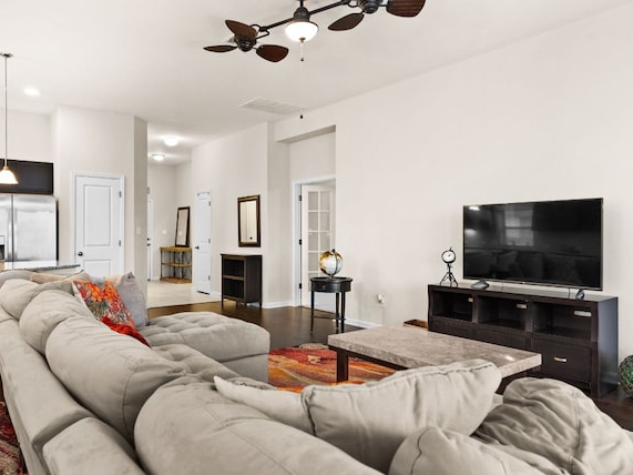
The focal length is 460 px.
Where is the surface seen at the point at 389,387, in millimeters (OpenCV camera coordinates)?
(141, 290, 897)

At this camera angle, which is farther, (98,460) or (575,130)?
(575,130)

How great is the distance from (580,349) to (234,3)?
3658 mm

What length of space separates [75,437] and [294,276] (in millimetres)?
6472

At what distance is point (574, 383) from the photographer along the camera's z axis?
11.4 ft

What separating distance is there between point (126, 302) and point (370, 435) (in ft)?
8.88

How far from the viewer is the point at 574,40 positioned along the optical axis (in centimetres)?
389

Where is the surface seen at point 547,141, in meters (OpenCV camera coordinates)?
(2.00, -0.83, 4.06)

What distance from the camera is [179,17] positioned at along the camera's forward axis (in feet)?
12.3

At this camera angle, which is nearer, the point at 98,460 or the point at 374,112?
the point at 98,460

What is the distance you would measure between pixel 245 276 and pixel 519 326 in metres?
4.40

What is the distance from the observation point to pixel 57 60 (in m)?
4.64

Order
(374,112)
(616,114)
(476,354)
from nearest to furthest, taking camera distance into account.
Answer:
(476,354), (616,114), (374,112)

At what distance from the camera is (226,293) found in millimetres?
8035

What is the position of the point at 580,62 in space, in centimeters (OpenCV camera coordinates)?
(218, -144, 386)

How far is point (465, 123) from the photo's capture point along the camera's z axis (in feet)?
15.4

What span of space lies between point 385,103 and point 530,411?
16.3 ft

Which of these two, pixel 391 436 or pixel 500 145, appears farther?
pixel 500 145

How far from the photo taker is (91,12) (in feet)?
12.0

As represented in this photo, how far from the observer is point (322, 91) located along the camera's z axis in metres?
5.74

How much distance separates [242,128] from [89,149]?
239 centimetres

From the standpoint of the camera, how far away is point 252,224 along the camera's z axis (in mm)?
7591

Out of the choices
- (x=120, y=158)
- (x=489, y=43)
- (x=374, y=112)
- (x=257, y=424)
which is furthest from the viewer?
(x=120, y=158)
